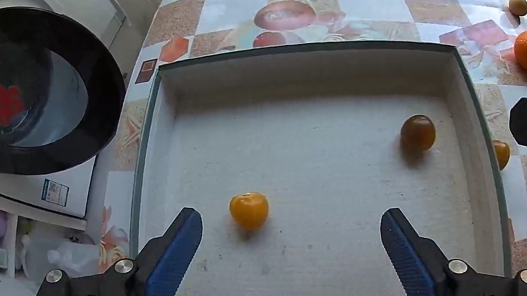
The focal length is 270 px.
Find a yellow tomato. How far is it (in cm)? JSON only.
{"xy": [249, 210], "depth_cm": 13.8}
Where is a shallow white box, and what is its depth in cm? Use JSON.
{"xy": [466, 87], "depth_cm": 14.5}
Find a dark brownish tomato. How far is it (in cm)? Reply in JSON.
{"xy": [418, 133], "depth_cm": 14.8}
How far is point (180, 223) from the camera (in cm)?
9.5
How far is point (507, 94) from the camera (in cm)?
17.1
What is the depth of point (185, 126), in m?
0.185
